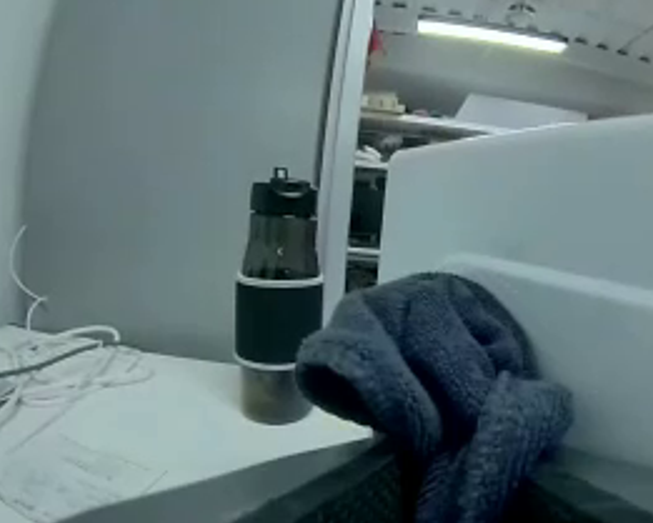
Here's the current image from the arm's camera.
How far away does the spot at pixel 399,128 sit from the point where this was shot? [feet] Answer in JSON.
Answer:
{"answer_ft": 10.8}
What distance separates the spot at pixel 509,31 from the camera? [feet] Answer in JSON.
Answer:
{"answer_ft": 7.4}
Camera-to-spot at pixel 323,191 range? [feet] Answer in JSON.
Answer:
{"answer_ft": 2.0}
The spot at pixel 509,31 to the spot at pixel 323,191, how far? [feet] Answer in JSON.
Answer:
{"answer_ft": 8.6}
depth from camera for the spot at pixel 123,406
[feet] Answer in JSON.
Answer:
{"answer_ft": 1.4}
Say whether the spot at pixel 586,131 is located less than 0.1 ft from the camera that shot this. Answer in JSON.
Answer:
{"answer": false}
